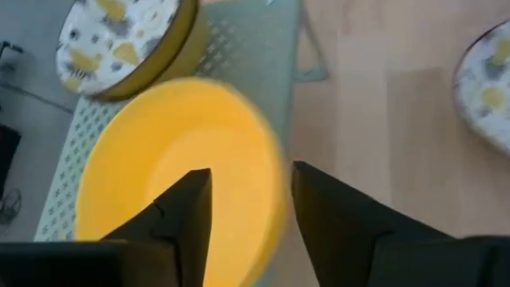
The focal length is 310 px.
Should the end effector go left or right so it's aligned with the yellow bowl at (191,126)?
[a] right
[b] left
b
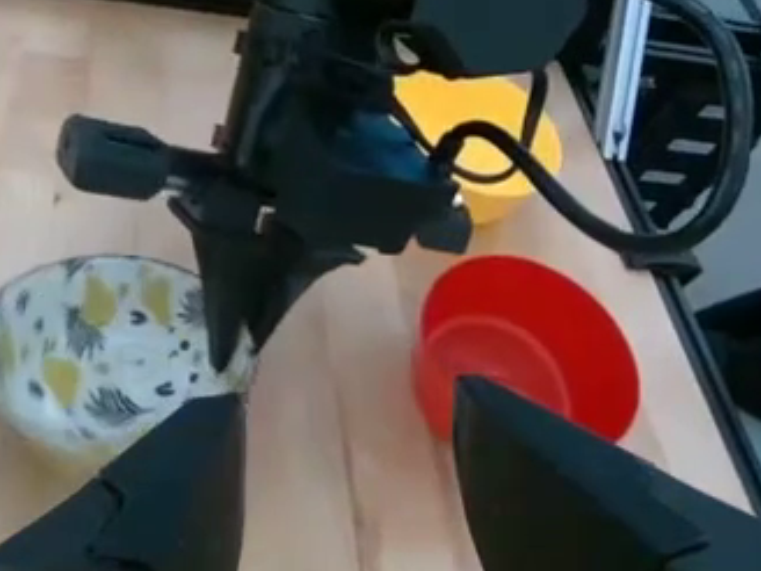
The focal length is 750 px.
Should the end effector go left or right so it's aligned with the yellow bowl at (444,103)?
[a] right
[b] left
a
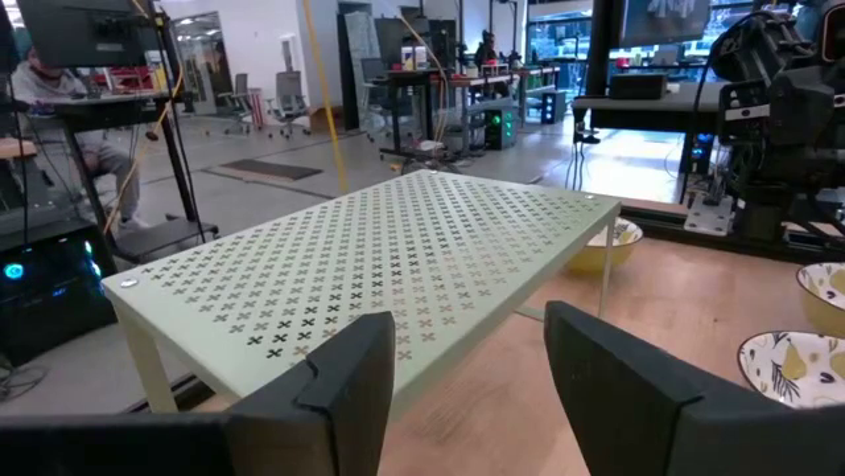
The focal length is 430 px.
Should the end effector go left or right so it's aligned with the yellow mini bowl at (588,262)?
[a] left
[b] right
b
